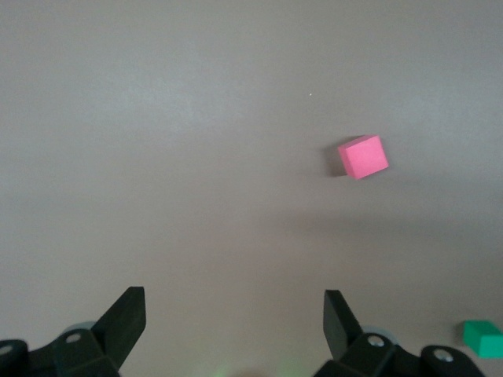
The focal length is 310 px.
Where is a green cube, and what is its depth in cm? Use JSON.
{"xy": [482, 337], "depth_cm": 59.4}
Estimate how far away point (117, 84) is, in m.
0.576
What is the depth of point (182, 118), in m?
0.584
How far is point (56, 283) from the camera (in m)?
0.663
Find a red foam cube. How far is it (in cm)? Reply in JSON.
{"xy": [362, 155], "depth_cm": 52.9}
